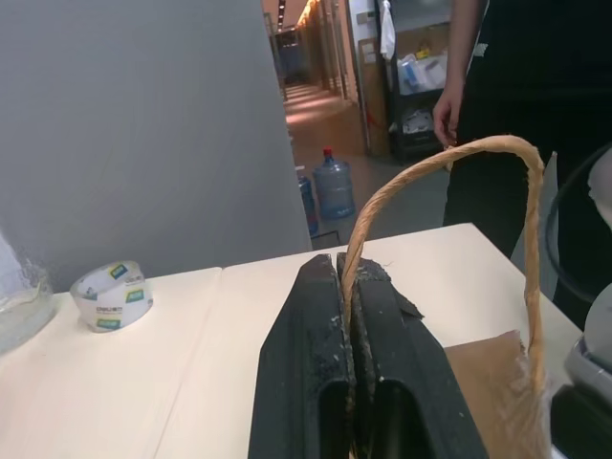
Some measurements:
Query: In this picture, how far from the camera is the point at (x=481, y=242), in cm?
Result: The range from the camera to the point at (x=481, y=242) is 51.7 cm.
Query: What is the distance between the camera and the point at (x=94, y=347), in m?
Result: In camera coordinates, the point at (x=94, y=347) has a depth of 0.474 m.
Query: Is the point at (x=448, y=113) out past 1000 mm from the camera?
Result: no
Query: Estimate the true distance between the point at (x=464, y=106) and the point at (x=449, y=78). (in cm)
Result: The vector from the point at (x=464, y=106) to the point at (x=449, y=78) has a length of 8.1 cm.
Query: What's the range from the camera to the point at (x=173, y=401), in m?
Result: The distance between the lens and the point at (x=173, y=401) is 0.367 m.
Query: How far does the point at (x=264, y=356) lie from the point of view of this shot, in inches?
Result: Seen from the camera, the point at (x=264, y=356) lies at a depth of 2.6 in.
